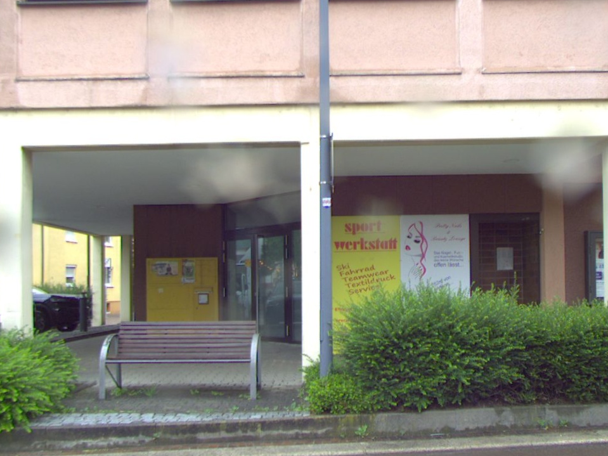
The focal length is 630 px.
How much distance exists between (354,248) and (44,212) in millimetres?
9311

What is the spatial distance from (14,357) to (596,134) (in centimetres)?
731

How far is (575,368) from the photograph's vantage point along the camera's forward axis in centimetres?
656

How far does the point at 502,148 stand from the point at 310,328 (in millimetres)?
3817

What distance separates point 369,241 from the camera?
10797 mm

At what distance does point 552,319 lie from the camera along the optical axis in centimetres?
660

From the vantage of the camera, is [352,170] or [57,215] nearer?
[352,170]

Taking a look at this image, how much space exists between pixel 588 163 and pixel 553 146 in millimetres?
2007

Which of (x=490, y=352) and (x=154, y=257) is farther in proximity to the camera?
(x=154, y=257)

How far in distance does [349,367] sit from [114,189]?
734 cm

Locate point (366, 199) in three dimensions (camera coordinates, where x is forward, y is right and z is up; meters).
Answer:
(10.78, 1.07, 0.46)

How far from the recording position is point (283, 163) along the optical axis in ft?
33.4

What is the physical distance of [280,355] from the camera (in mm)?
10336

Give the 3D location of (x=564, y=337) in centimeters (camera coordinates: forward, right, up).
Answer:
(648, 273, -110)

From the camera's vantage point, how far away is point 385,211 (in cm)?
1083

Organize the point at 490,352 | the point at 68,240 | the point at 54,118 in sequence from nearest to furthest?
the point at 490,352, the point at 54,118, the point at 68,240

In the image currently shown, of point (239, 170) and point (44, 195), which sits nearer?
point (239, 170)

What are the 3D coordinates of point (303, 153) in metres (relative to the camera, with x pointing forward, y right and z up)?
(8.19, 0.00, 0.92)

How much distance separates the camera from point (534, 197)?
10683 mm

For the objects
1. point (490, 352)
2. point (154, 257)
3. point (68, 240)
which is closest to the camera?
point (490, 352)

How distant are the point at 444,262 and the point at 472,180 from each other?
4.63 ft

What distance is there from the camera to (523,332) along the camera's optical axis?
643cm

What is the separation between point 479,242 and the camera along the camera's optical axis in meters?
11.6
